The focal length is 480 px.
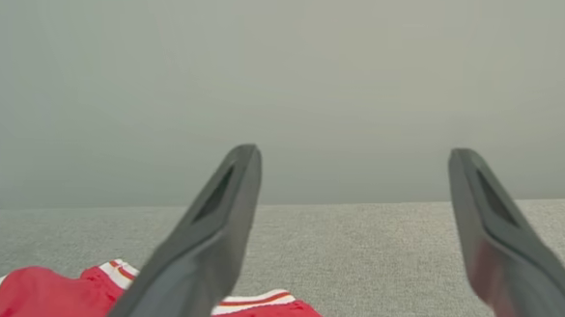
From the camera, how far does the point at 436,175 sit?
0.622m

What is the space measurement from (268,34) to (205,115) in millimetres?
154

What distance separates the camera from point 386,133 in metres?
0.614

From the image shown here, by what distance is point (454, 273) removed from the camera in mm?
343

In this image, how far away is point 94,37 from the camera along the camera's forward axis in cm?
66.3

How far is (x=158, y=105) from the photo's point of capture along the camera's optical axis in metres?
0.686

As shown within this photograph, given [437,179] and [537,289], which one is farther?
[437,179]

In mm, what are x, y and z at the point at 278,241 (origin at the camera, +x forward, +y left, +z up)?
(411, 2, -69)

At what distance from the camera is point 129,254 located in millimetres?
416

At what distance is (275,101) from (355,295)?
1.144 ft

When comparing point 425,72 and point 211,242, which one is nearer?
point 211,242

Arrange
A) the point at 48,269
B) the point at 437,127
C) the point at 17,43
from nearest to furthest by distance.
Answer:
the point at 48,269 → the point at 437,127 → the point at 17,43

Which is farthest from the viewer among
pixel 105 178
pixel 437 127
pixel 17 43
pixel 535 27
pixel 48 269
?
pixel 105 178

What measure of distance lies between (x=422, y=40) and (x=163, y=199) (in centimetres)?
45.5

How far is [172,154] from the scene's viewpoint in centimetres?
72.1

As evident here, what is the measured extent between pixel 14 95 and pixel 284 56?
0.430 meters

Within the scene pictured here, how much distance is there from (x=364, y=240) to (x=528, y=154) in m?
0.311

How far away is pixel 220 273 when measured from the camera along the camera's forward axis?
8.7 centimetres

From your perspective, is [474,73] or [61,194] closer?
[474,73]

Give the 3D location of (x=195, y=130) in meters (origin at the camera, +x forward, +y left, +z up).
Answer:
(0.690, 0.122, 0.041)

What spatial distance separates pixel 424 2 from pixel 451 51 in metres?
0.068

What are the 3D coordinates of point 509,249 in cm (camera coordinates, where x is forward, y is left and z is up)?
(7.8, -3.8, -1.5)

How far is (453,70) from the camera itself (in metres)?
0.552
